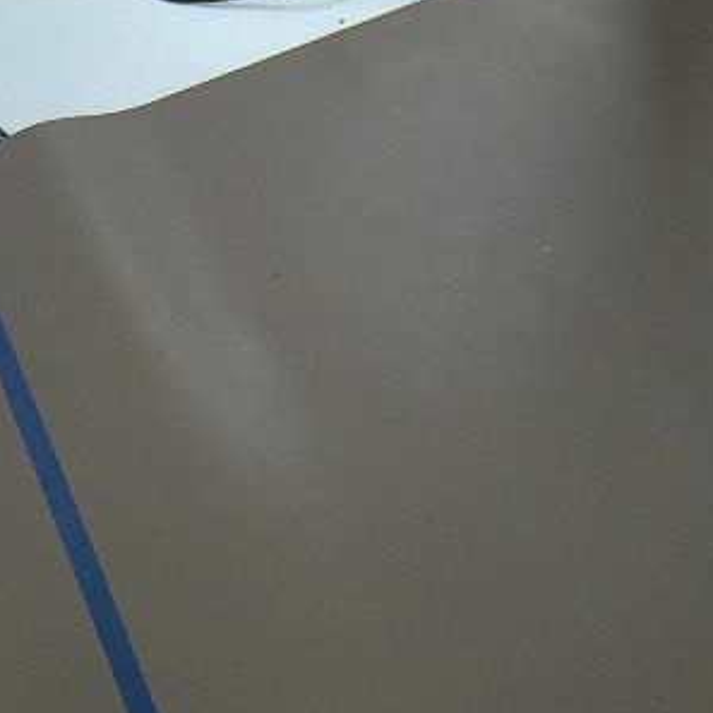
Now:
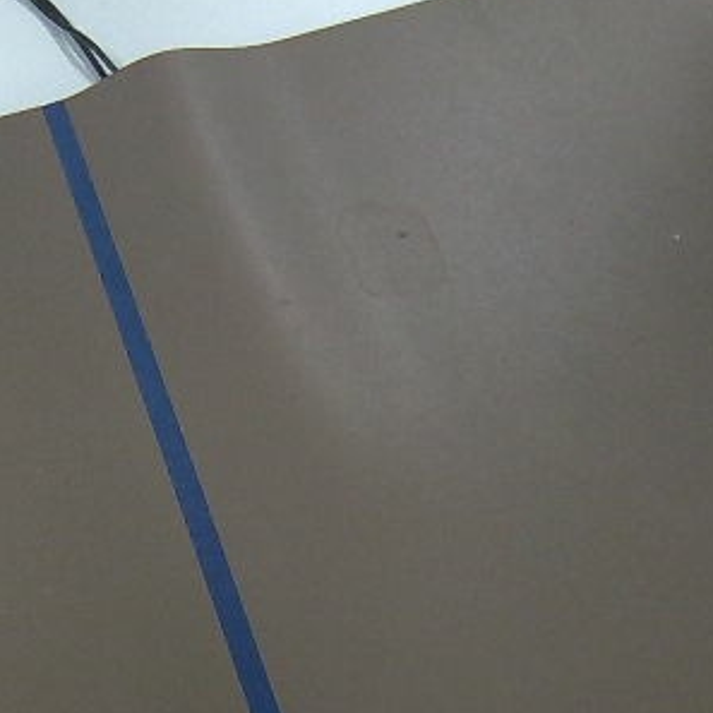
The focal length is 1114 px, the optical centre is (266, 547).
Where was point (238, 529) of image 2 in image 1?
[126, 574]
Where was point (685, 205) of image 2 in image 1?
[553, 217]
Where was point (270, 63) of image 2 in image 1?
[141, 124]
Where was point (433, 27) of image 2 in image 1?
[298, 73]
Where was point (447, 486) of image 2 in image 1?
[330, 513]
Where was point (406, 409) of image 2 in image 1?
[287, 442]
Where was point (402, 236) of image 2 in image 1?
[276, 275]
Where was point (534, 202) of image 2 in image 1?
[403, 230]
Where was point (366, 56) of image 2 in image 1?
[234, 107]
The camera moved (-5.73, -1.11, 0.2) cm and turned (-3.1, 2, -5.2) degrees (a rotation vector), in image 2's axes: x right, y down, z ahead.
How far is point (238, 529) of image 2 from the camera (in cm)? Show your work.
Match in image 1: (126, 574)
Lens distortion: small
With the camera's turn undone = (126, 574) rotated by (3.1, -2, 5.2) degrees = (87, 499)
Parallax in x = 87 - 238 = -151 px
Pixels from centre = 87 - 266 = -179 px
Depth = (focal length · move right - pixels from centre · move ahead) / parallax = (1114 · (-5.73) - (-179) · 0.2) / (-151) = (-6383.22 - (-35.8)) / (-151) = -6347.42 / (-151) = 42.0 cm
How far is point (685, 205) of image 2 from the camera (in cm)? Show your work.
Match in image 1: (553, 217)
Lens distortion: small
With the camera's turn undone = (553, 217) rotated by (3.1, -2, 5.2) degrees = (548, 180)
Parallax in x = 548 - 685 = -137 px
Pixels from centre = 548 - 266 = 282 px
Depth = (focal length · move right - pixels from centre · move ahead) / parallax = (1114 · (-5.73) - 282 · 0.2) / (-137) = (-6383.22 - 56.4) / (-137) = -6439.62 / (-137) = 47.0 cm
